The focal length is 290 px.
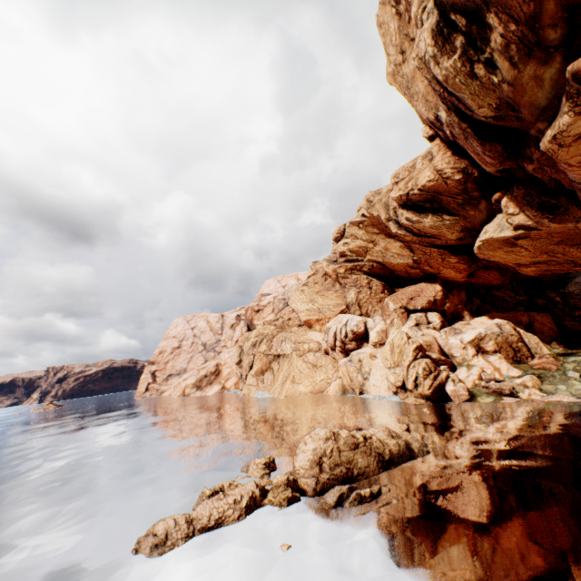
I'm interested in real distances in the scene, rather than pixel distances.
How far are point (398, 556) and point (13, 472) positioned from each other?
33.3 m

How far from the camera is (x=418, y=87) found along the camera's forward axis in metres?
31.5

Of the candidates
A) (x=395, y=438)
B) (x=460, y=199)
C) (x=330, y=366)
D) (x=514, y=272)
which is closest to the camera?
(x=395, y=438)

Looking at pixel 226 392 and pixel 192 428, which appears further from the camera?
pixel 226 392

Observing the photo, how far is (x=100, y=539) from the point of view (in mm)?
13289

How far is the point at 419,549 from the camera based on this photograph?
10.2 meters

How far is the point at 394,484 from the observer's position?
15.0 metres

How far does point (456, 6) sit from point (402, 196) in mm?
21010

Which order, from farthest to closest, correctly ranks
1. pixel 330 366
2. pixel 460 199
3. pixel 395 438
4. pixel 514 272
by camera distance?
pixel 330 366, pixel 514 272, pixel 460 199, pixel 395 438

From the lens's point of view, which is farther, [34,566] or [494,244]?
[494,244]

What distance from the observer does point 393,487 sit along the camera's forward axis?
48.5 ft

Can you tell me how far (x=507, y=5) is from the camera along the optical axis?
1519 centimetres

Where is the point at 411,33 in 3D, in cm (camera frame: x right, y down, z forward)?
(1231, -2614, 2950)

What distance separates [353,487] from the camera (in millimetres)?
14031

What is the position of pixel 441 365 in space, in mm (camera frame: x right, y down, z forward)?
(18943, 9386, 36406)

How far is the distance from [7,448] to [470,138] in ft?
207

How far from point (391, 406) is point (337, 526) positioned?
24.0m

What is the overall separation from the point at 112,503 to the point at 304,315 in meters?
53.3

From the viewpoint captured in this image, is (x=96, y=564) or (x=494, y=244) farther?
(x=494, y=244)

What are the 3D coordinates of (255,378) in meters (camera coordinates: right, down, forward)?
(-7.51, 18.83, 62.44)

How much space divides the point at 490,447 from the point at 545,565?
35.4ft

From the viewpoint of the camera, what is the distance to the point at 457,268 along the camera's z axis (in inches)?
1697

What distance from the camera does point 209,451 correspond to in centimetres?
2484
